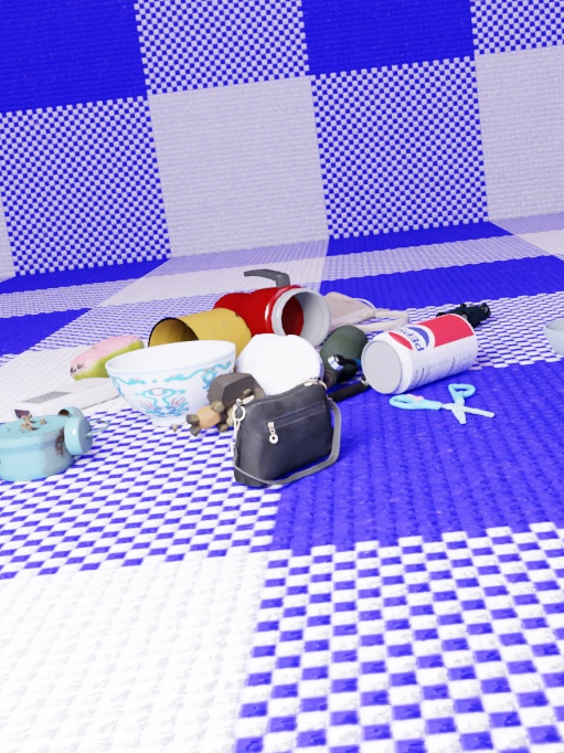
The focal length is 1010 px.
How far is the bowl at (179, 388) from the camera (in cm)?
113.4
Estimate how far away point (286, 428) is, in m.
0.869
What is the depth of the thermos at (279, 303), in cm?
131.3
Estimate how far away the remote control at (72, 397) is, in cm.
125.6
